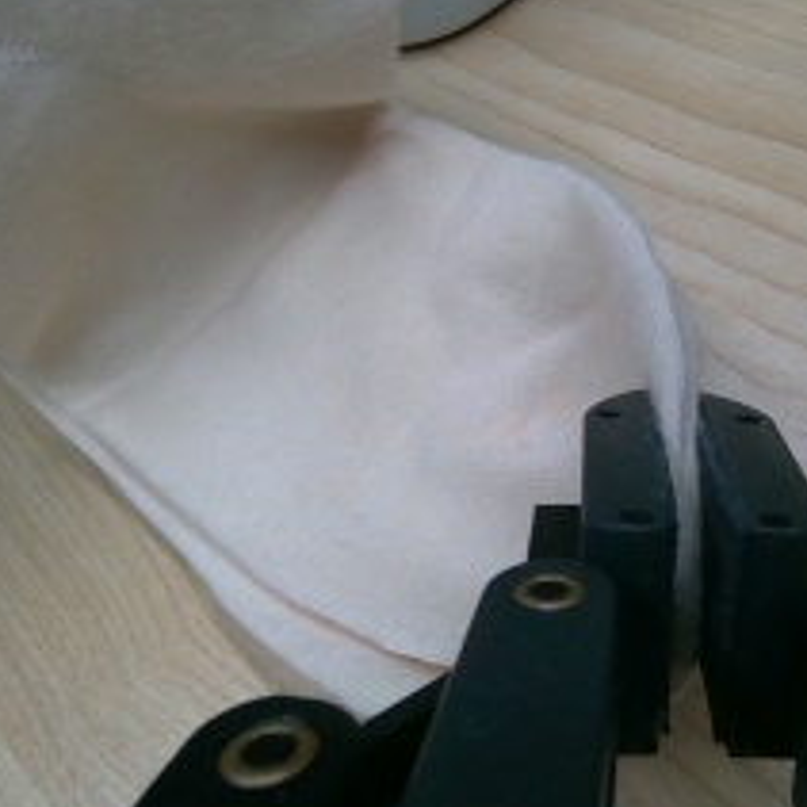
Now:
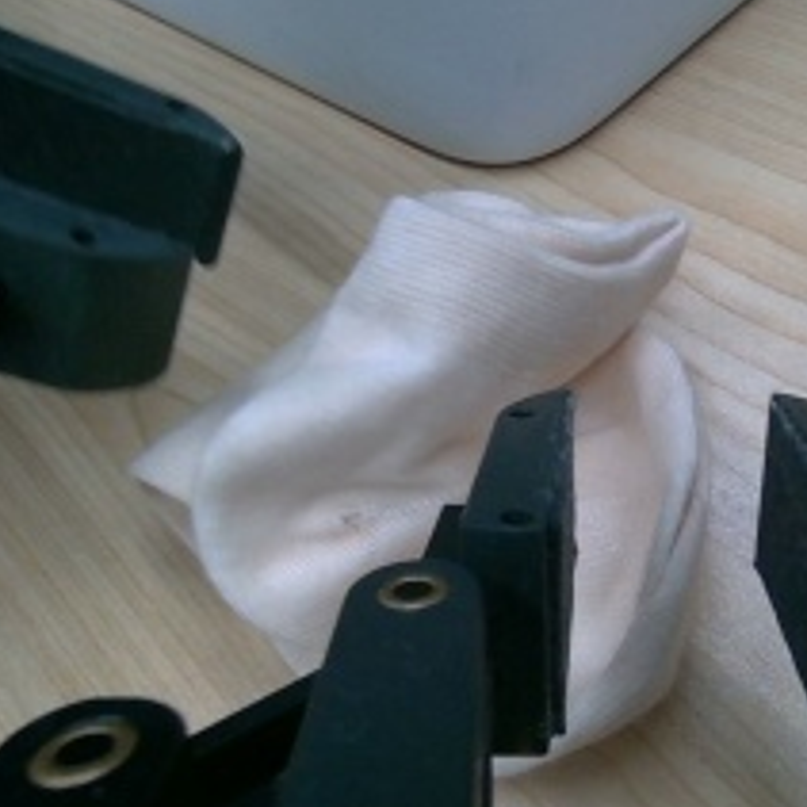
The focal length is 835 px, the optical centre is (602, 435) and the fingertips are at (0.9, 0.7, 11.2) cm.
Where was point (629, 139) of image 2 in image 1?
[533, 18]
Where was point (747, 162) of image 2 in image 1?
[655, 35]
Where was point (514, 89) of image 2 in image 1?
out of view
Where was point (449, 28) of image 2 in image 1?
out of view
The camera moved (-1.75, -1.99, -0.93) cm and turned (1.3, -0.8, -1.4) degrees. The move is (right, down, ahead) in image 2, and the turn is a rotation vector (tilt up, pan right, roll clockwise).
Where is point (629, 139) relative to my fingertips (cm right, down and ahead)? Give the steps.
Match in image 1: (533, 18)
Lens distortion: small
Without the rotation = (533, 18) rotated by (-1.3, 0.8, 1.4) degrees = (555, 40)
Shift in y = 40 - 139 = -99 px
Pixels from centre = 40 - 435 = -395 px
Depth = (focal length * move down - pixels from centre * move ahead) / shift = (835 * (-1.99) - (-395) * (-0.93)) / (-99) = (-1661.65 - 367.35) / (-99) = -2029 / (-99) = 20.5 cm
Right of the camera = (x - centre x) * depth / focal length = (629 - 602) * 20.5 / 835 = 0.7 cm
Down from the camera = (y - centre y) * depth / focal length = (139 - 435) * 20.5 / 835 = -7.3 cm
Offset = (right, down, depth) - fingertips = (0.7, -7.3, 20.5) - (0.9, 0.7, 11.2) = (-0.2, -8.0, 9.3) cm
Between the fingers? no
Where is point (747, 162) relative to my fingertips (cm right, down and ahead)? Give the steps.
Match in image 1: (655, 35)
Lens distortion: small
Without the rotation = (655, 35) rotated by (-1.3, 0.8, 1.4) degrees = (676, 59)
Shift in y = 59 - 162 = -103 px
Pixels from centre = 59 - 435 = -376 px
Depth = (focal length * move down - pixels from centre * move ahead) / shift = (835 * (-1.99) - (-376) * (-0.93)) / (-103) = (-1661.65 - 349.68) / (-103) = -2011.33 / (-103) = 19.5 cm
Right of the camera = (x - centre x) * depth / focal length = (747 - 602) * 19.5 / 835 = 3.4 cm
Down from the camera = (y - centre y) * depth / focal length = (162 - 435) * 19.5 / 835 = -6.4 cm
Offset = (right, down, depth) - fingertips = (3.4, -6.4, 19.5) - (0.9, 0.7, 11.2) = (2.5, -7.1, 8.3) cm
Between the fingers? no
